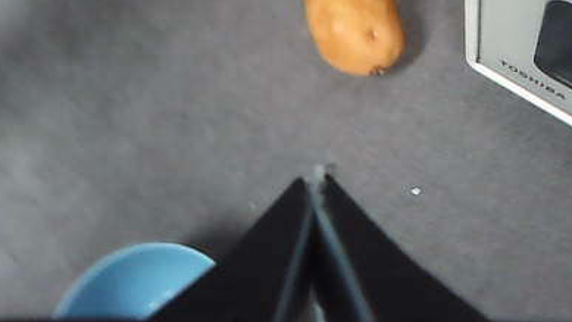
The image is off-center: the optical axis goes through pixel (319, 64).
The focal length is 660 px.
### Tell me where the potato is, measured from the fingertips: x, y, z in metres, camera axes x right, y down, z forward.
(0.021, -0.058, 0.285)

